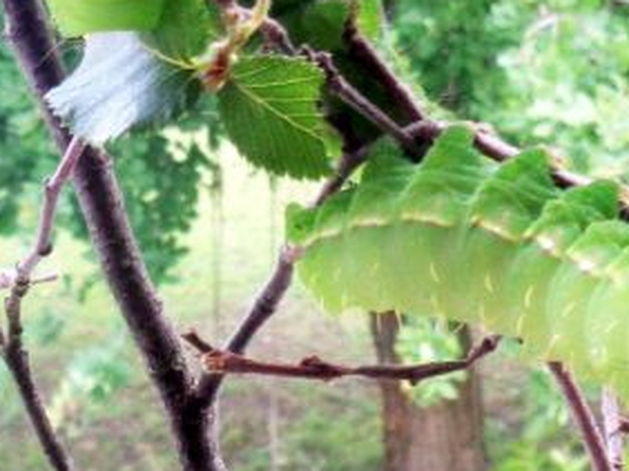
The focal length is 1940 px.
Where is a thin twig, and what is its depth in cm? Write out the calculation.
Location: (333, 369)
Edge pixels: (201, 360), (487, 356)
Size in the image = √((487 − 201)² + (360 − 356)²) = 286 px
True size ≈ 2.6 cm
Depth = focal length × true size / size in the image = 1940 × 2.6 / 286 = 17.6 cm
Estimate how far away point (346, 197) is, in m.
0.176
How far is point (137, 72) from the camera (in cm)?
16.5
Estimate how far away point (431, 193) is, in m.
0.171
